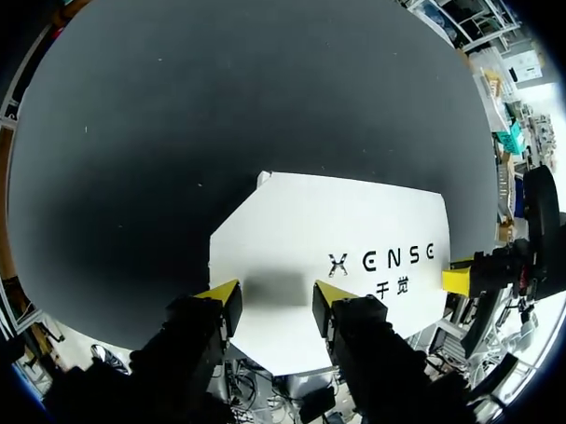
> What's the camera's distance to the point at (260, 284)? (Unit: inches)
It's about 4.4 in away.
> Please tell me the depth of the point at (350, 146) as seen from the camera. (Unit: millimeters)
I'd say 179 mm.
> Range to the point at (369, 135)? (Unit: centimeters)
18.3 cm, roughly.
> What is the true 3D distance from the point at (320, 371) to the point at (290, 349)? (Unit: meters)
They're about 0.922 m apart.
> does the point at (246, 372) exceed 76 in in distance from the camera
No.
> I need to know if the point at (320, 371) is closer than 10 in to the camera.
No.
